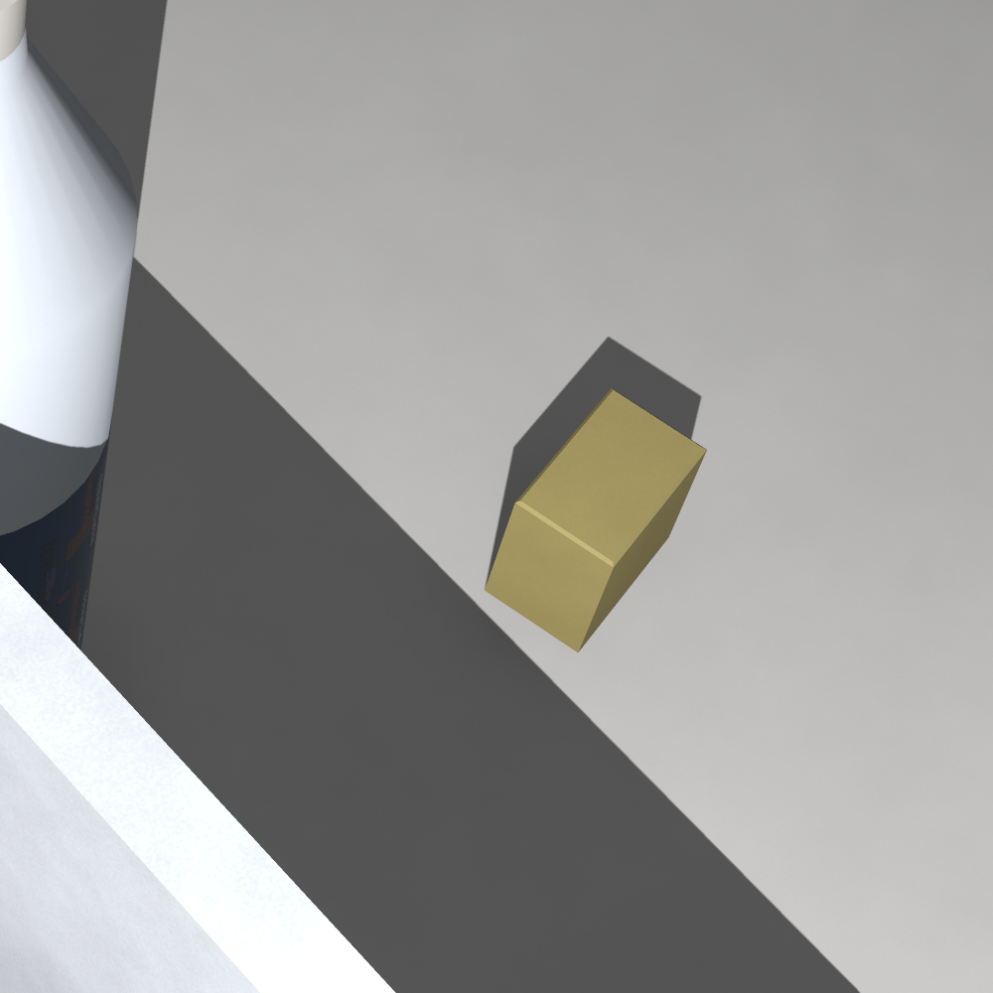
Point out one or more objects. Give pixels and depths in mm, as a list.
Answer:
- block (594,519): 867 mm

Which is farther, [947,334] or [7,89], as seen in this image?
[947,334]

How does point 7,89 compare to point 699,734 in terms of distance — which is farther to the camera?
point 699,734

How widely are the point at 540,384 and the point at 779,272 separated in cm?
10.5

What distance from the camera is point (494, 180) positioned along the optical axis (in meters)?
1.004

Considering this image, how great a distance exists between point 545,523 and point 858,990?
0.168 m

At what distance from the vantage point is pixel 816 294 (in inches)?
39.48

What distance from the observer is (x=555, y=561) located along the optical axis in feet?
2.870

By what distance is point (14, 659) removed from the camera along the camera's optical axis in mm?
567

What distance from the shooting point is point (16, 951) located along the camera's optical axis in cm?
63.4

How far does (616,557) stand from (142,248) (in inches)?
8.22

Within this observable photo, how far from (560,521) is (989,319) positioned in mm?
225

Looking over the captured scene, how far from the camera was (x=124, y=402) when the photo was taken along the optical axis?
923 mm

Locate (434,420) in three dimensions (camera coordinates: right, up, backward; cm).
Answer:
(-2.0, 2.5, -94.2)

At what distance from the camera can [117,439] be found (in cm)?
91.5

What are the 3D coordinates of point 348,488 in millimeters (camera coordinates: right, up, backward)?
(-48, 3, -921)

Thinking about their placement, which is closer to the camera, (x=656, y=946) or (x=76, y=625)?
(x=76, y=625)

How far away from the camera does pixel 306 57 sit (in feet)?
3.344
